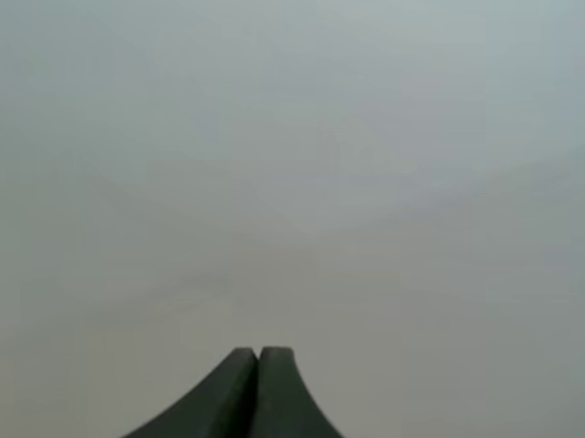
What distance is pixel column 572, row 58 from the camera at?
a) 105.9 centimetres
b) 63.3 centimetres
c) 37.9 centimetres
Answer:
c
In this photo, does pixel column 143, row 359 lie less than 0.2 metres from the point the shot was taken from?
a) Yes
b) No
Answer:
b
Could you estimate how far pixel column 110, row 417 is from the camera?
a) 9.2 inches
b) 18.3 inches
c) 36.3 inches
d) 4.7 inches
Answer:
b
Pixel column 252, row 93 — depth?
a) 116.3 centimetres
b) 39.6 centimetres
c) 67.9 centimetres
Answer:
b
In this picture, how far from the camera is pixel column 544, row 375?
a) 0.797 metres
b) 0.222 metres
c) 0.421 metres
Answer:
c
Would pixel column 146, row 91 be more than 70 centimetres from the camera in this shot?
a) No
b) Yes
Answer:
a
